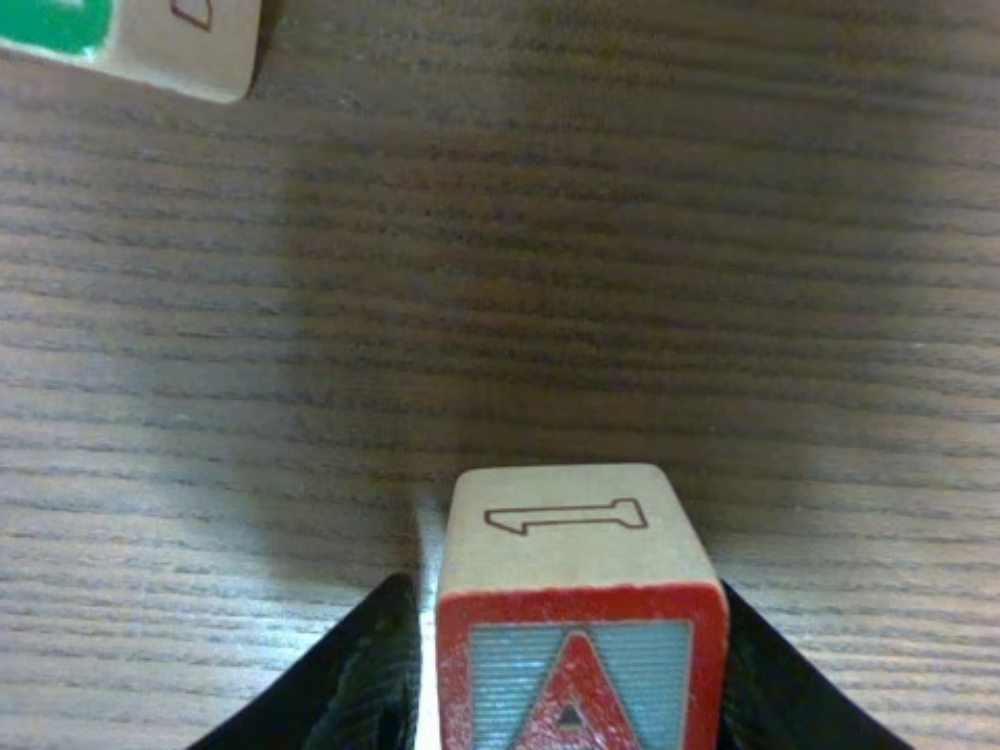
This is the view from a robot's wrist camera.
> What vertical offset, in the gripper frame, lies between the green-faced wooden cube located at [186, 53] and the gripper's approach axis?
up 7.2 cm
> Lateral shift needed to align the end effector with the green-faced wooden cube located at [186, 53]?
left 3.3 cm
